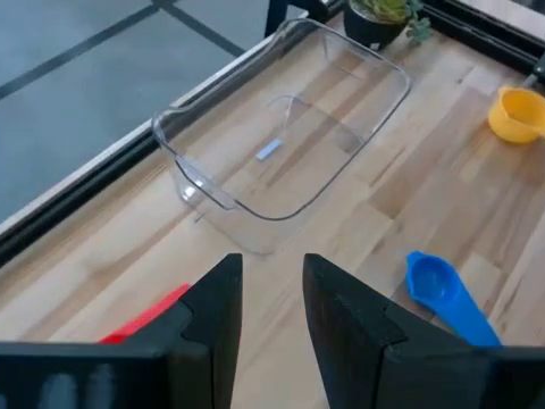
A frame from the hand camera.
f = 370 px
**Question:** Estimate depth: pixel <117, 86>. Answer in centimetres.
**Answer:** About 166.3 centimetres from the camera.

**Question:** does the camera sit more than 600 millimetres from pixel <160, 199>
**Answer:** Nope.

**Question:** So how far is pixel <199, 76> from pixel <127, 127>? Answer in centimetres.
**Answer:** The distance is about 44.3 centimetres.

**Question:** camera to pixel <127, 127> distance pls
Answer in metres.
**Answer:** About 1.546 metres.

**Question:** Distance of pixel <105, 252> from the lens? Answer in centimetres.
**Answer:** It's about 37.8 centimetres away.

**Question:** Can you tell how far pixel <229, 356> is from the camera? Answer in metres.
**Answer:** Approximately 0.077 metres.

